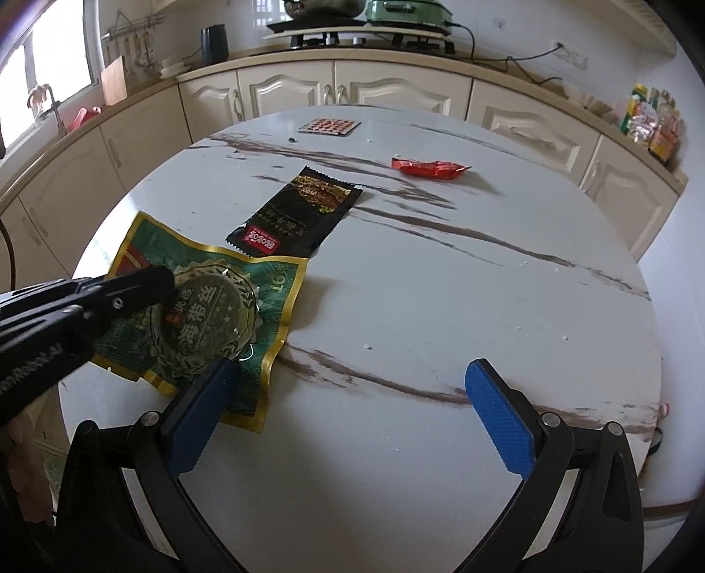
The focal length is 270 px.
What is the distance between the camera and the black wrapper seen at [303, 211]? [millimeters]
About 173 mm.
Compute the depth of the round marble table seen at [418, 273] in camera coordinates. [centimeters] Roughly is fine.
About 14 cm.
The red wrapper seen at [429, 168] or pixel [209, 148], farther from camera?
Pixel [209, 148].
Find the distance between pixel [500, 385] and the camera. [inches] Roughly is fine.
About 3 in.
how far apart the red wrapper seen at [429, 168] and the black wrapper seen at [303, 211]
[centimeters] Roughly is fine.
About 11 cm.
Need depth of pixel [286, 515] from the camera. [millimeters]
About 73 mm.
